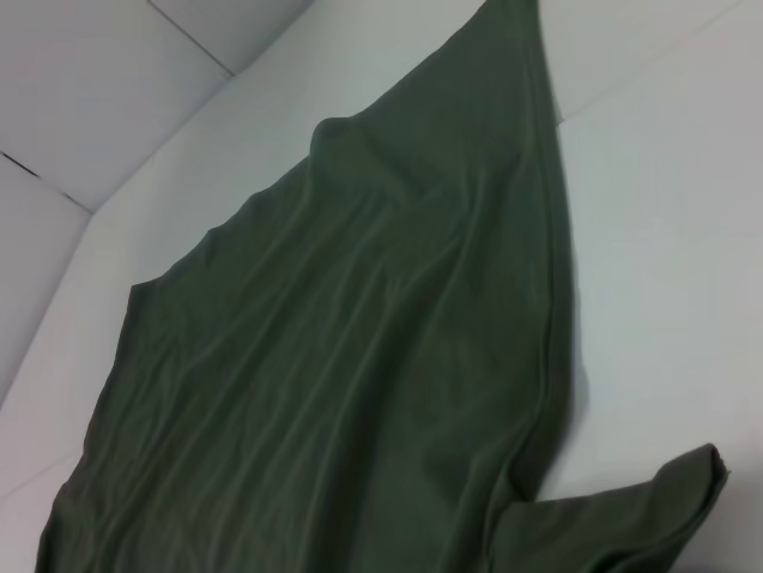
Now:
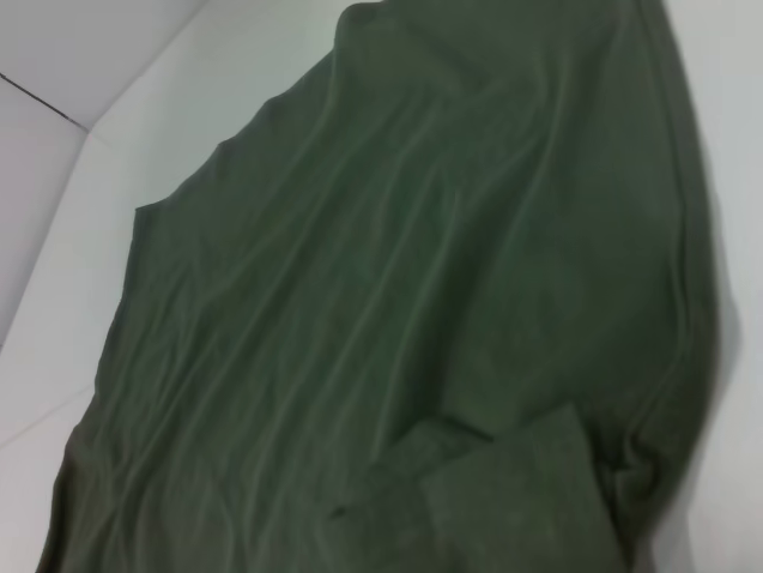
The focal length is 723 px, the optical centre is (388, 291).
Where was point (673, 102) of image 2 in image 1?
[554, 217]
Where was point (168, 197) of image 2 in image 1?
[161, 276]
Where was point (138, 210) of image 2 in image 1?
[133, 287]
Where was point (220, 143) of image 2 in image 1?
[210, 230]
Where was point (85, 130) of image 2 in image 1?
[90, 212]
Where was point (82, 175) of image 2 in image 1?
[83, 253]
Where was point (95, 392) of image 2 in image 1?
[83, 453]
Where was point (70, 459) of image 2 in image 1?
[56, 513]
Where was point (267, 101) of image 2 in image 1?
[252, 195]
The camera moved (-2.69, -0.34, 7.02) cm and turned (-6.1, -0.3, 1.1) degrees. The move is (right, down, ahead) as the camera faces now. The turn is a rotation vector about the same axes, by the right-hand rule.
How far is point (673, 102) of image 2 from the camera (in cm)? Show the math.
Same point in image 1: (554, 217)
Lens distortion: small
Corrected for the turn = (554, 217) rotated by (6.1, 0.3, -1.1) degrees = (559, 135)
Parallax in x = 559 - 673 = -114 px
Pixels from centre = 559 - 388 = 171 px
Depth = (focal length * move right - pixels from centre * move ahead) / parallax = (723 * (-2.69) - 171 * 7.02) / (-114) = (-1944.87 - 1200.42) / (-114) = -3145.29 / (-114) = 27.6 cm
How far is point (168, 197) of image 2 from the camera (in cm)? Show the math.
Same point in image 1: (161, 276)
Lens distortion: small
Corrected for the turn = (161, 276) rotated by (6.1, 0.3, -1.1) degrees = (162, 203)
Parallax in x = 162 - 168 = -6 px, too small to triangulate
Depth by eye: about 70.5 cm
